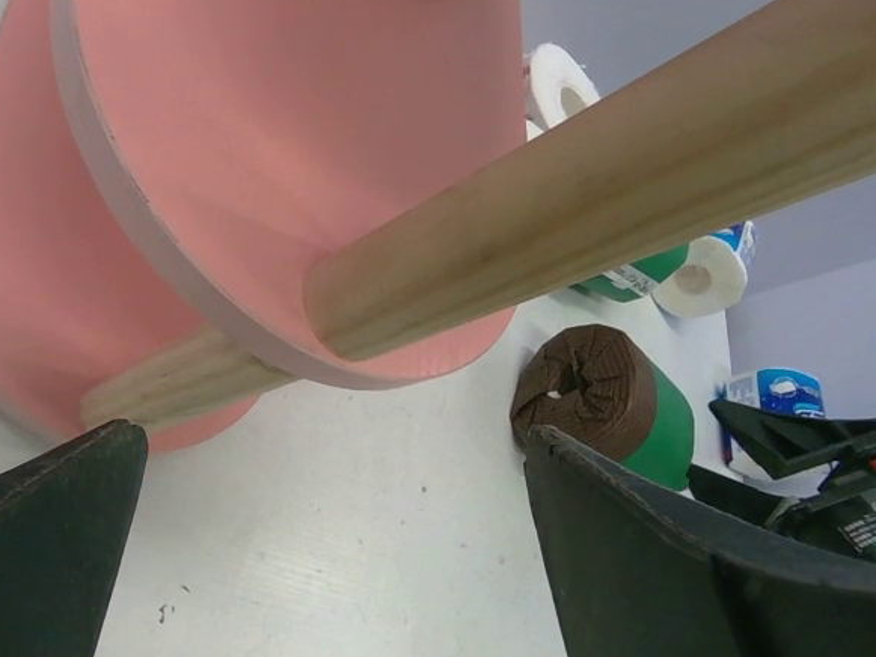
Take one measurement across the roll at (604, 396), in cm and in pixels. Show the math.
True size ≈ 14.1 cm
Edges: (522, 371), (692, 424)
Size in the image = √((692 - 522)² + (424 - 371)²) = 178 px
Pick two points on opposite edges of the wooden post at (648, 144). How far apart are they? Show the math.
True size ≈ 2.8 cm
Edges: (627, 86), (684, 241)
Size in the image = √((684 - 627)² + (241 - 86)²) = 165 px
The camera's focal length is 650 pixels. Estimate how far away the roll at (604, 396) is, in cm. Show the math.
Depth = focal length · true size / size in the image = 650 · 14.1 / 178 = 51.5 cm
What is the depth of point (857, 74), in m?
0.085
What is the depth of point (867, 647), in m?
0.050
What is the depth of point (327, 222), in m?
0.184
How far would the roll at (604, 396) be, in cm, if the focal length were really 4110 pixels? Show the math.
Depth = focal length · true size / size in the image = 4110 · 14.1 / 178 = 325.6 cm
